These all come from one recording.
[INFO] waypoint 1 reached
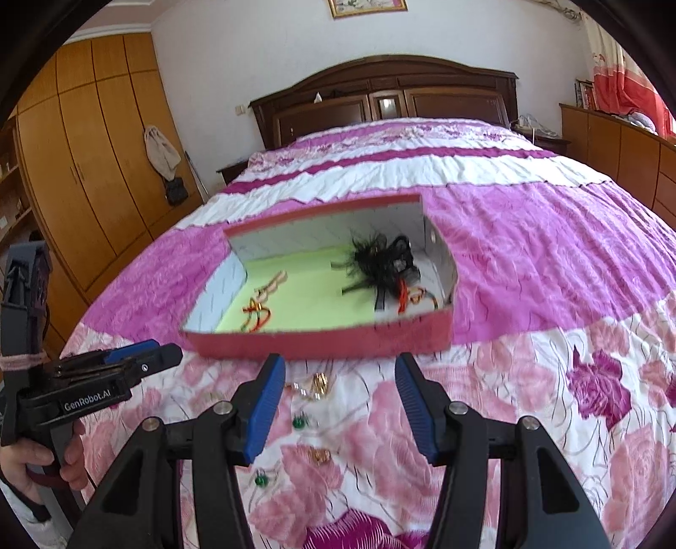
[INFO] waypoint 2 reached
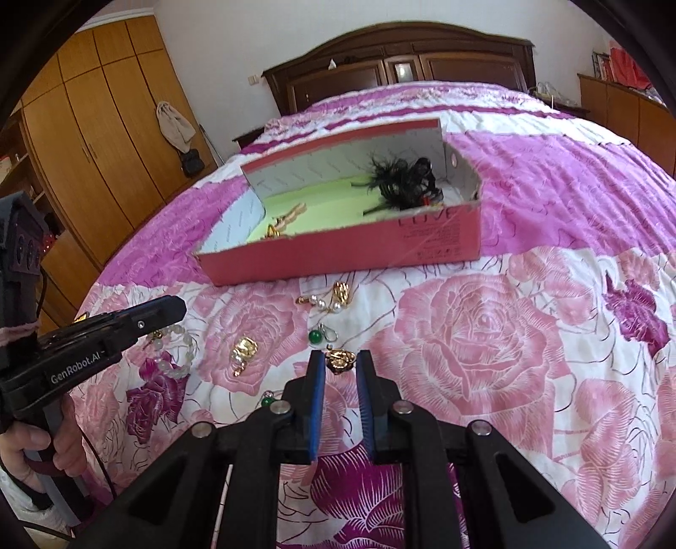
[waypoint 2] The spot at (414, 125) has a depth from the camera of 23.7 centimetres.
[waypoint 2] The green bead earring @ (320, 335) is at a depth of 18.3 centimetres.
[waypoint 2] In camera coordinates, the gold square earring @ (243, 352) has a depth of 19.4 centimetres.
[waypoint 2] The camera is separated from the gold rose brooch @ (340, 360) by 12.3 centimetres.
